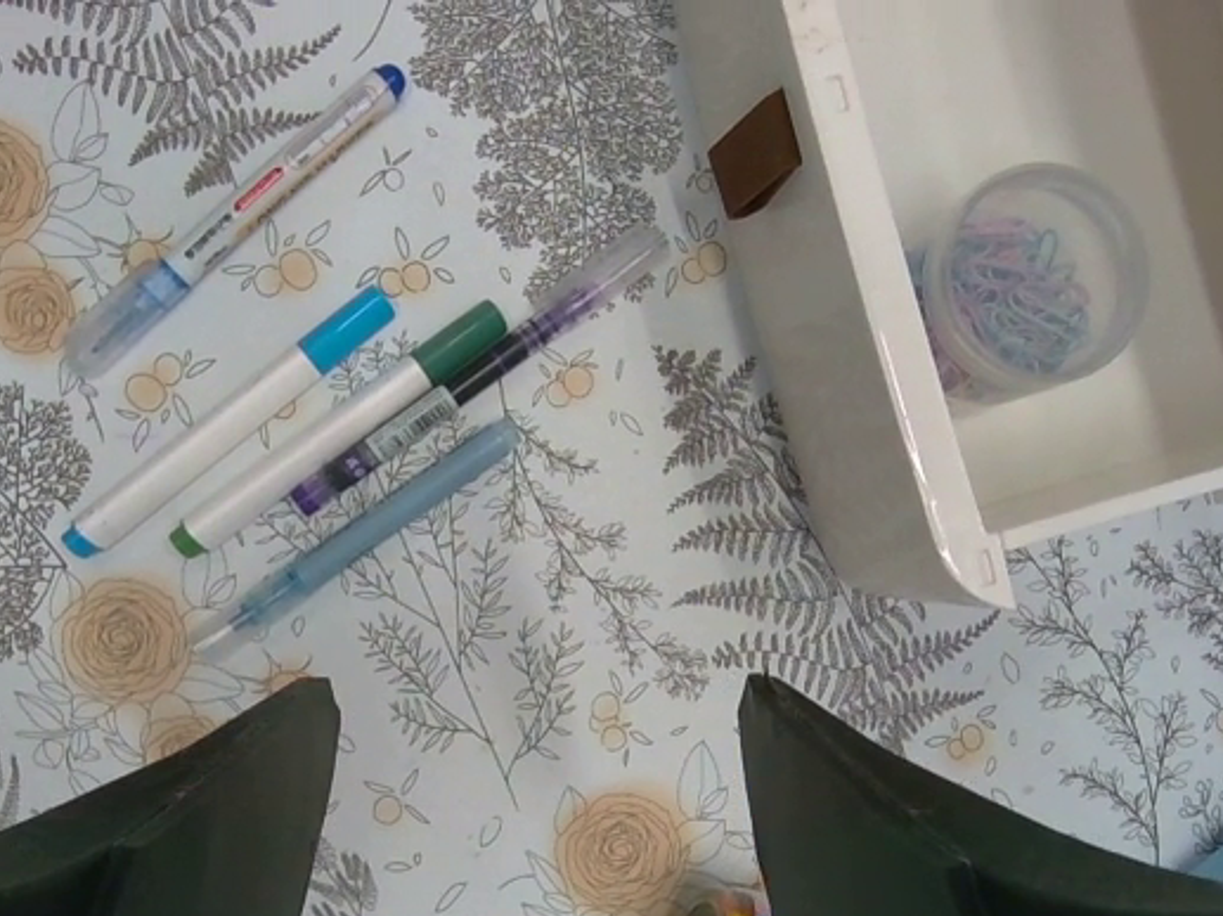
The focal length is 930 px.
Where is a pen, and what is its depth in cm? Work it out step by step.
Position in the image: (152, 289)
Edge pixels: (69, 365), (397, 68)
Size in pixels = sqrt((397 - 69)**2 + (365 - 68)**2) = 442 px
Actual size ~ 13.5 cm
Distance = focal length * actual size / size in pixels = 930 * 13.5 / 442 = 28.4 cm
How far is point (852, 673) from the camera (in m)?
0.308
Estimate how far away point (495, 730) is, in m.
0.299
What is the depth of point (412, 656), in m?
0.296
